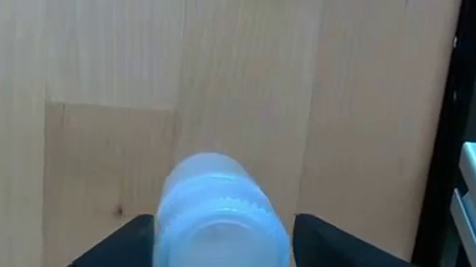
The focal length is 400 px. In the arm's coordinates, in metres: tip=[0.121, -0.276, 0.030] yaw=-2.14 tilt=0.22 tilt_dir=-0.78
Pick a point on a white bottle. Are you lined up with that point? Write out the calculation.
White bottle: pixel (223, 243)
Going straight down, the gripper lands at: (221, 234)
Gap right in the picture ≈ -0.002 m
Gap up in the picture ≈ 0.005 m (measured in the arm's xy plane; from this camera angle, the point appears below the landing spot)
Picture right, in the arm's axes = (cos(yaw), sin(yaw)) = (cos(-2.14), sin(-2.14)) = (-0.539, -0.842)
Picture up, in the arm's axes = (-sin(yaw), cos(yaw)) = (0.842, -0.539)
Move = gap right * picture right + gap up * picture up = -0.002 * (-0.539, -0.842) + 0.005 * (0.842, -0.539) = (0.005, -0.001) m
New position = tip + move = (0.121, -0.276) + (0.005, -0.001) = (0.126, -0.277) m
Length of the move = sqrt(0.005^2 + (-0.001)^2) = 0.005 m
Lined up (within 0.02 m)? 0.005 < 0.02, so yes
